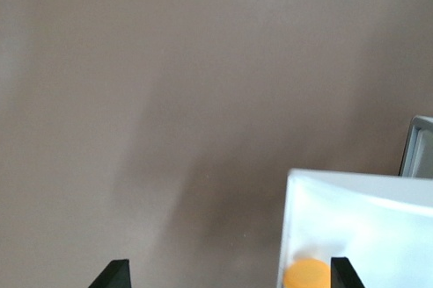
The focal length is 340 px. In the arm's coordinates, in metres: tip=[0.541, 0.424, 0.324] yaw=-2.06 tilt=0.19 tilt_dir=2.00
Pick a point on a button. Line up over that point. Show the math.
Button: pixel (308, 277)
Where the gripper would land: (270, 121)
Offset right in the image ≈ 0.043 m
Offset up in the image ≈ -0.071 m
Image right, in the arm's axes = (cos(yaw), sin(yaw)) = (cos(-2.06), sin(-2.06)) = (-0.470, -0.883)
Image up, in the arm's axes = (-sin(yaw), cos(yaw)) = (0.883, -0.470)
Move = offset right × image right + offset up × image up = 0.043 × (-0.470, -0.883) + (-0.071) × (0.883, -0.470) = (-0.083, -0.005) m
Goal = tip + move = (0.541, 0.424) + (-0.083, -0.005) = (0.458, 0.419) m
Distance to move = √((-0.083)² + (-0.005)²) = 0.083 m
Lined up before moving (within 0.02 m)? 0.083 ≥ 0.02, so no
